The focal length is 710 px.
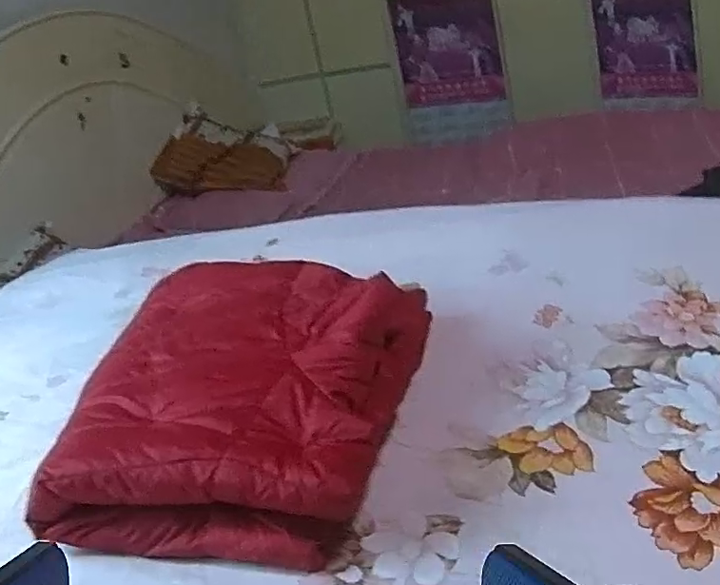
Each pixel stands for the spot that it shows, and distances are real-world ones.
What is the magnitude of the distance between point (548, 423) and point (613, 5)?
222.8 centimetres

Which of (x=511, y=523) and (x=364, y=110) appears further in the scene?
(x=364, y=110)

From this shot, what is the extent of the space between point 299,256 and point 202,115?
142.0 cm

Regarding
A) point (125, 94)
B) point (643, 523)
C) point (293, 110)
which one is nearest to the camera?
point (643, 523)

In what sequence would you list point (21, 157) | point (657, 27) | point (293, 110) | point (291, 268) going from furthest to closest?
point (293, 110), point (657, 27), point (21, 157), point (291, 268)

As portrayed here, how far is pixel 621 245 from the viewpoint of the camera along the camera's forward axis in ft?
2.262

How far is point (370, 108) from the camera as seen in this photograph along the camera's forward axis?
2595 millimetres

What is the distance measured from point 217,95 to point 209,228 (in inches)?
29.85

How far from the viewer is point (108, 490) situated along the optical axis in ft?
1.327

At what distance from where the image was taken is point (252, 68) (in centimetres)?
259.8

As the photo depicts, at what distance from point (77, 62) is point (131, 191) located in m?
0.373

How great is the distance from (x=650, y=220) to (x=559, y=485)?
42.3 cm

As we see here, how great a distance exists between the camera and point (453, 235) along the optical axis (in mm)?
765

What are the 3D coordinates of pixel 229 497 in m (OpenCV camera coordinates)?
(-0.075, 0.118, 0.392)

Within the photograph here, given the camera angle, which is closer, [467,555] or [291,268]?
[467,555]

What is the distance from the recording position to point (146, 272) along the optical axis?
83.6 cm

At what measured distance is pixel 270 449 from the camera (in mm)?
407

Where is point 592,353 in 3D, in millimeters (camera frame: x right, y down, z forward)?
(184, 44, 539)

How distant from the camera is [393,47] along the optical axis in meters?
2.474

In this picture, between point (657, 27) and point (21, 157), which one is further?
point (657, 27)

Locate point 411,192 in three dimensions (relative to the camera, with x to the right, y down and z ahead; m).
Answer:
(0.131, -0.252, 1.771)

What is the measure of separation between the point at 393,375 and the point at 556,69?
2185mm

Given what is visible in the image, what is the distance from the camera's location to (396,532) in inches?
16.06
